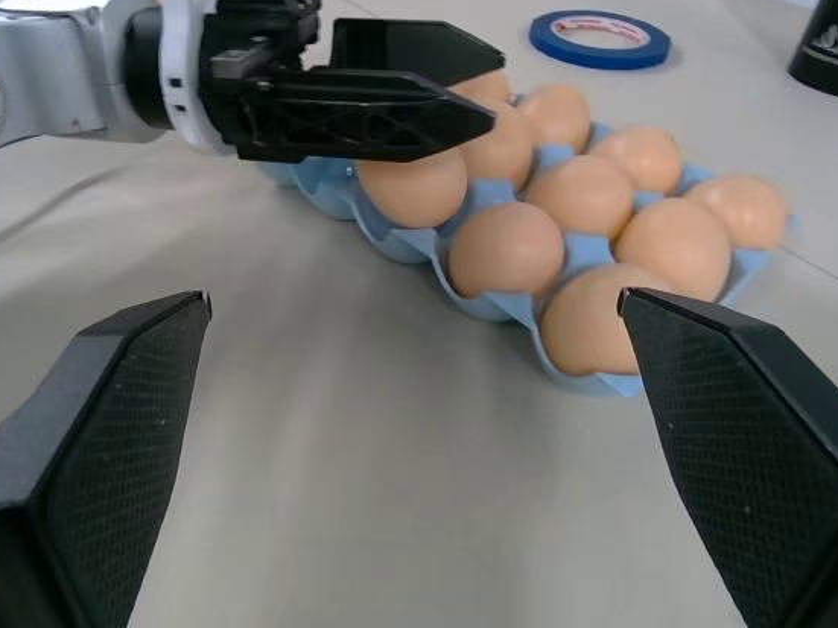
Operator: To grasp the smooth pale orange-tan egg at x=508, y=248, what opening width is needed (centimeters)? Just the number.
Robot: 4.3
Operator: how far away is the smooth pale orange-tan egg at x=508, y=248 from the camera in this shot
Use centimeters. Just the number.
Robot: 22.2
